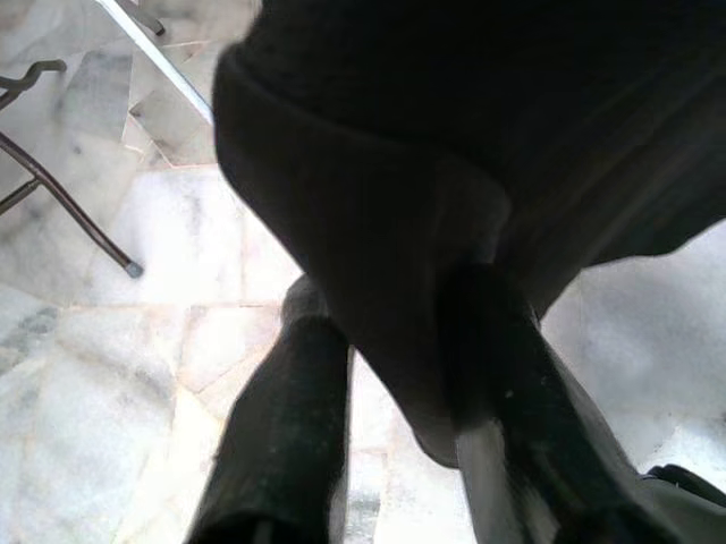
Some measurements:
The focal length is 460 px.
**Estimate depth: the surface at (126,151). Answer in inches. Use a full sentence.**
Relative to the camera, the surface at (126,151) sits at a depth of 39.4 in.

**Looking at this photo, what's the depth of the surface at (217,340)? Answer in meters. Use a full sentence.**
The range from the camera to the surface at (217,340) is 0.832 m.

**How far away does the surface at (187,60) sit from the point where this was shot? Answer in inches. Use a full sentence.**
The z-distance from the camera to the surface at (187,60) is 41.0 in.

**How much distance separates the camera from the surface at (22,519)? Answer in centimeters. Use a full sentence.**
Along the camera's viewing axis, the surface at (22,519) is 82.1 cm out.

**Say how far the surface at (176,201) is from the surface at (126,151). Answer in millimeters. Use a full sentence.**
Taking depth into account, the surface at (176,201) and the surface at (126,151) are 198 mm apart.

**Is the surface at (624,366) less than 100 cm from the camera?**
yes

